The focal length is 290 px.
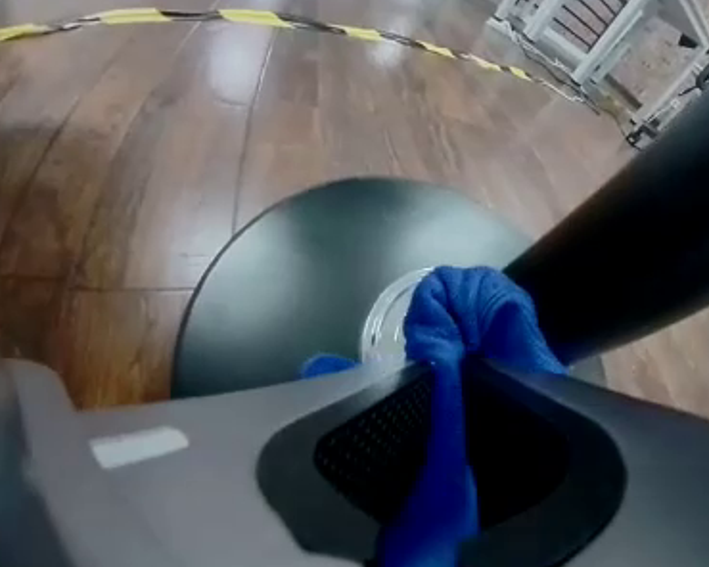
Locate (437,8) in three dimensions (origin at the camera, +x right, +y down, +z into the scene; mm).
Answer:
(218, -936, 687)

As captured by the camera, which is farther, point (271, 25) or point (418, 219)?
point (271, 25)

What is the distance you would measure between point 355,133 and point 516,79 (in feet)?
2.015

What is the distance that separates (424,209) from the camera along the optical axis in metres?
0.219

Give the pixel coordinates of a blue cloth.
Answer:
(455, 343)

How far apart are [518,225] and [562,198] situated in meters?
0.144

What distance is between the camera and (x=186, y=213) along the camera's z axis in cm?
19.2

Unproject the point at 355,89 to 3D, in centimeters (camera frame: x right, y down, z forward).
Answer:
(-1.2, -22.9, 30.4)

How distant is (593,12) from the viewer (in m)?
1.547

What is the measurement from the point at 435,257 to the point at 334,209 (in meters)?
0.079

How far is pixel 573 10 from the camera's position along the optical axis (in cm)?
159.2

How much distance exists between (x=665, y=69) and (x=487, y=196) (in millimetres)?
3903

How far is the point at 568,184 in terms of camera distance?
35.5 cm

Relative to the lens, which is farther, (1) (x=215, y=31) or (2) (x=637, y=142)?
(2) (x=637, y=142)

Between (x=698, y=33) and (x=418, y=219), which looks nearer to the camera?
(x=418, y=219)

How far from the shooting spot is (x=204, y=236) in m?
0.190

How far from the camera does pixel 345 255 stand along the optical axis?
186 mm

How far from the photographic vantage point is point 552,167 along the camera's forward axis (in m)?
0.363
